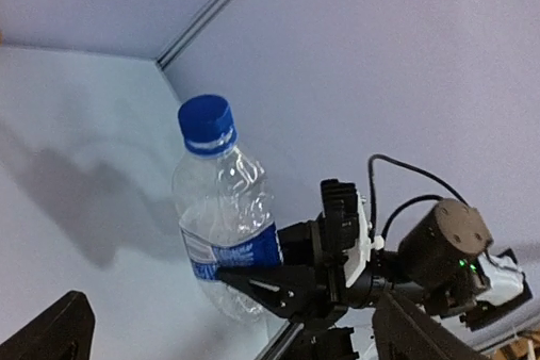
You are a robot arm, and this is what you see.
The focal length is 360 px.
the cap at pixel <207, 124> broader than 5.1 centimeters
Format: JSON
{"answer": false}

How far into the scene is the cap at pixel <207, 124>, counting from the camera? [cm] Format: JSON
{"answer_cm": 19.4}

